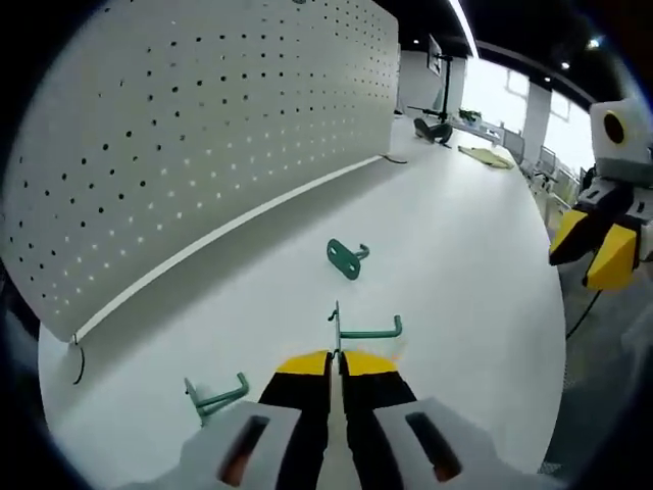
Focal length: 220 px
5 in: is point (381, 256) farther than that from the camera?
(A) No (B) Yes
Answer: B
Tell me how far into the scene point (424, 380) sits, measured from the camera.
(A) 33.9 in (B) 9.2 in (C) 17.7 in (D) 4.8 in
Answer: D
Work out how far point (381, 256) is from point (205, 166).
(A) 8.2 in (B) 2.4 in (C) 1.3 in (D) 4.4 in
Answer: A
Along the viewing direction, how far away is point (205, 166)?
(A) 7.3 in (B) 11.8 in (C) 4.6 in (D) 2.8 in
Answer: A
